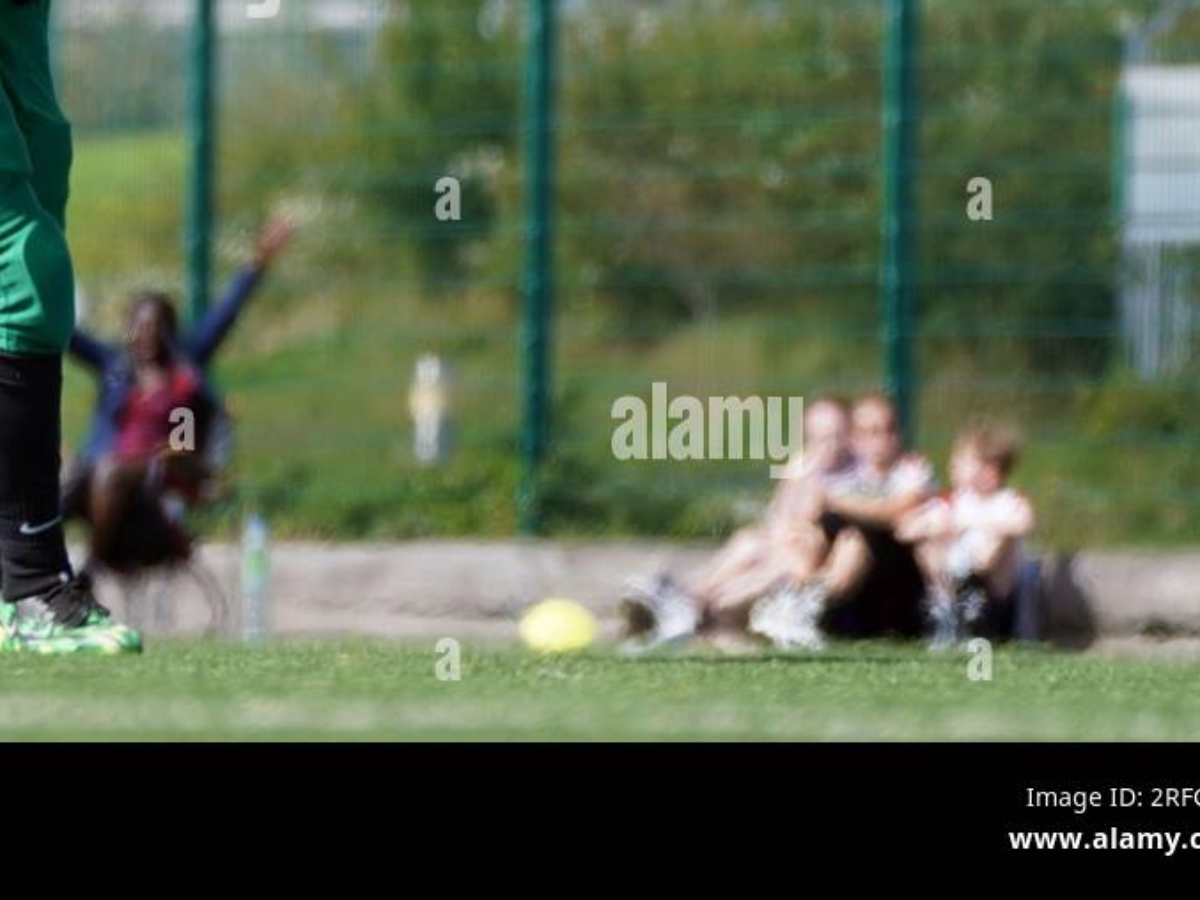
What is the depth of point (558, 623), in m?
11.30
